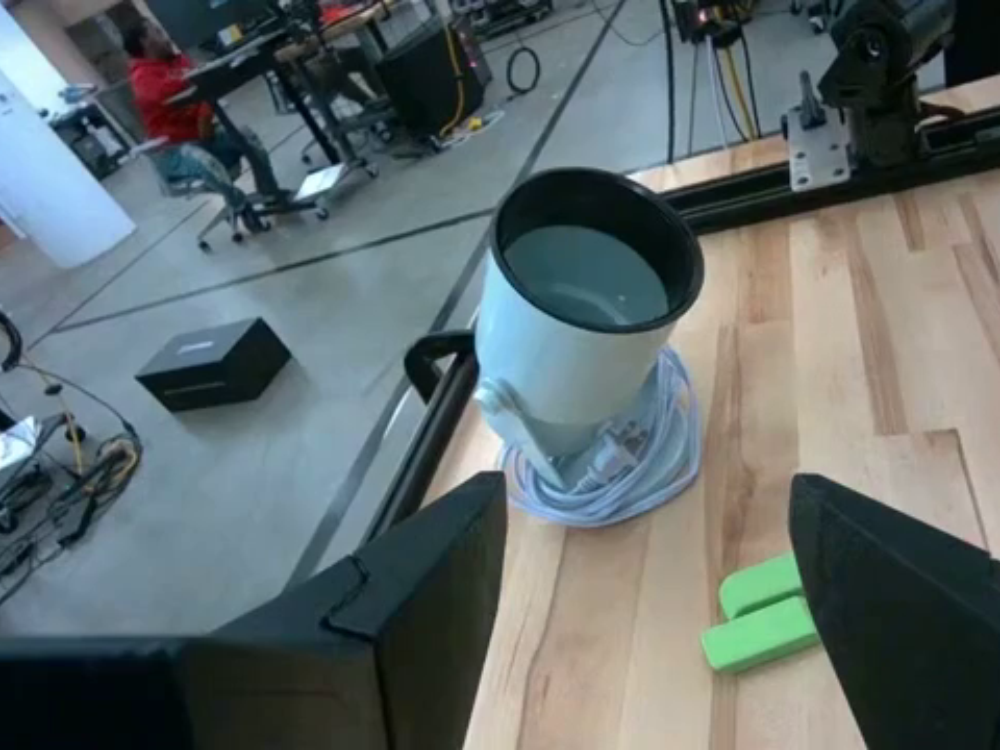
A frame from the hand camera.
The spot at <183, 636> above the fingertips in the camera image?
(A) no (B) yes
(A)
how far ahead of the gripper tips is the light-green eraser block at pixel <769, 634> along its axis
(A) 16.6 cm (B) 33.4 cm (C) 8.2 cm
(A)
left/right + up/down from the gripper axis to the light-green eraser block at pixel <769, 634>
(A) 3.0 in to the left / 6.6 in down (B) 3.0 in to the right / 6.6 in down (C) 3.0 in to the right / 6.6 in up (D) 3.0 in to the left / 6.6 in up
(B)
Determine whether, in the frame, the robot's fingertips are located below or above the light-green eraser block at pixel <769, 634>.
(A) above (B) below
(A)
